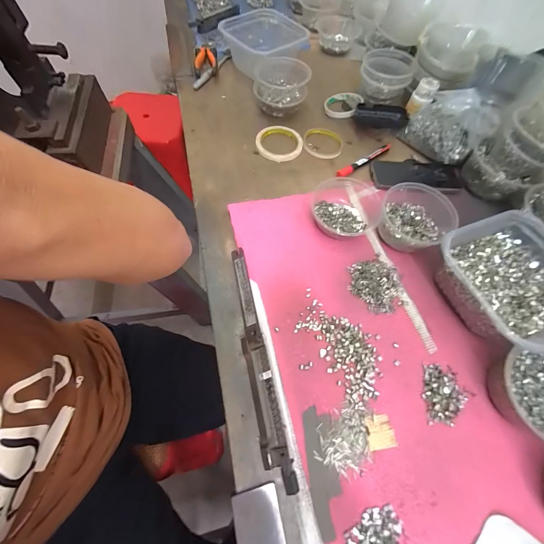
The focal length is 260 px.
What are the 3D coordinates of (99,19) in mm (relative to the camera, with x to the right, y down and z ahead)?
(-849, -1244, 1261)

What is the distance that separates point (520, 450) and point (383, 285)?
24.6 cm

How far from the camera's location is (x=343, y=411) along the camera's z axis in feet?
1.05

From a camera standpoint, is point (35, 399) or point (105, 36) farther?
point (105, 36)

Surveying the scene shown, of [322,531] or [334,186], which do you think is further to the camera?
[334,186]

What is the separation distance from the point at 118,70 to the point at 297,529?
2209 millimetres

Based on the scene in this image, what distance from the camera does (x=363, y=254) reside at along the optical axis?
424 millimetres

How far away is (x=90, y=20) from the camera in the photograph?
4.193ft

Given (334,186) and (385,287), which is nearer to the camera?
(385,287)

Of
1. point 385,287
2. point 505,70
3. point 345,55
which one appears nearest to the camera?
point 385,287

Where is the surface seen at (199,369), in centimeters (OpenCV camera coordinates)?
(-15.9, 21.5, 56.5)

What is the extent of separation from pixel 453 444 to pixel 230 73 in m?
0.84

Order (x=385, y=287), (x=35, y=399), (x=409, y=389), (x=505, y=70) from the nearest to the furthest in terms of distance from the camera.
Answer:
1. (x=35, y=399)
2. (x=409, y=389)
3. (x=385, y=287)
4. (x=505, y=70)

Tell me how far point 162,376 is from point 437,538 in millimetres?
487

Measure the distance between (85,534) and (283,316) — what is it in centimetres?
41.4

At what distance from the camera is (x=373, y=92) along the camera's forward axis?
581 mm

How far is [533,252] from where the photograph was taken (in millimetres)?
380

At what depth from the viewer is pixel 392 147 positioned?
0.56 meters

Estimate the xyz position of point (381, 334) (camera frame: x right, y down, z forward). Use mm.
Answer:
(156, 89, 365)

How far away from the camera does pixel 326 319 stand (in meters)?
0.37

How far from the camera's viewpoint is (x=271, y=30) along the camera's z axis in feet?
2.12

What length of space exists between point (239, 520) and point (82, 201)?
0.34m

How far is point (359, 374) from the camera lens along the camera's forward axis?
1.110 ft
